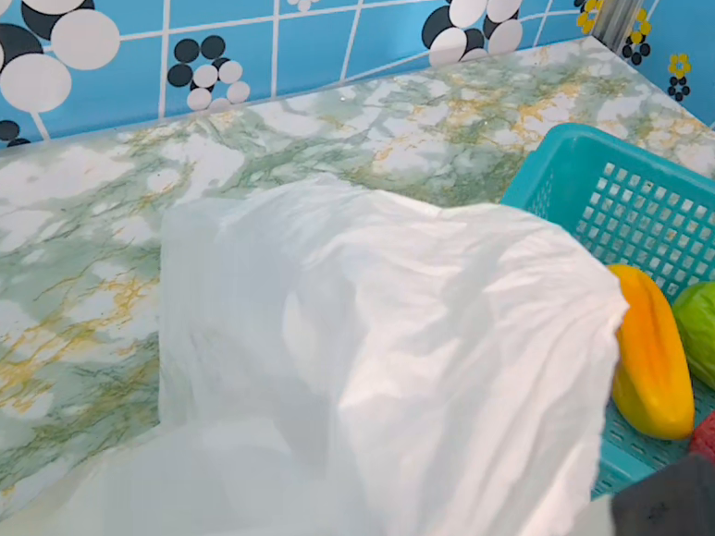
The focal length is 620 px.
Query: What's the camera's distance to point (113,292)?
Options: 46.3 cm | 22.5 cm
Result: 46.3 cm
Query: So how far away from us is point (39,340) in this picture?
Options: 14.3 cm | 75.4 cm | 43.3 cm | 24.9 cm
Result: 43.3 cm
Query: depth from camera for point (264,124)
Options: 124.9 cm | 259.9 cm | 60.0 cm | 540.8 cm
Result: 60.0 cm
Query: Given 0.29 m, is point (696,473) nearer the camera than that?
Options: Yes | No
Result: Yes
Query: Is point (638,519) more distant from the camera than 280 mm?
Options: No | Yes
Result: No
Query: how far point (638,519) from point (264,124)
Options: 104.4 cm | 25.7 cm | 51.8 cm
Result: 51.8 cm
